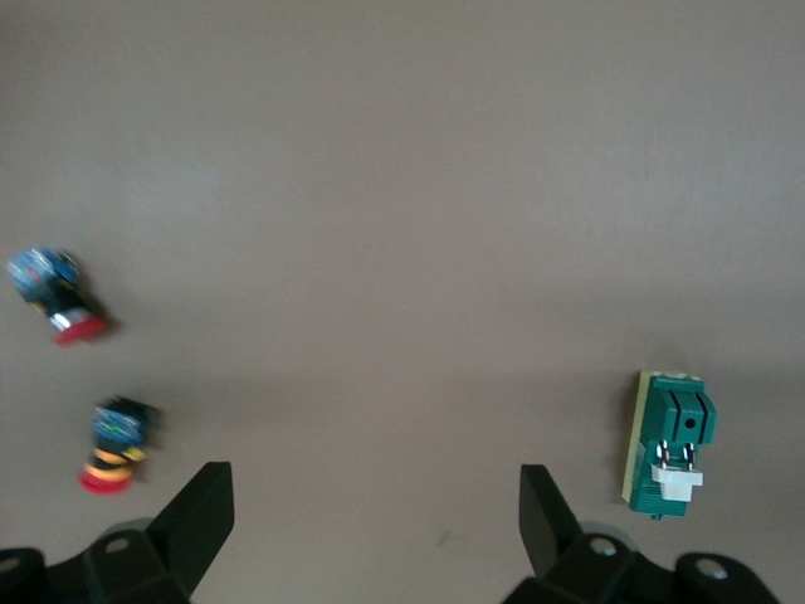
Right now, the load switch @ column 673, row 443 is 0.333 m from the gripper tips.
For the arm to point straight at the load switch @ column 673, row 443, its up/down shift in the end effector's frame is 0.071 m down.
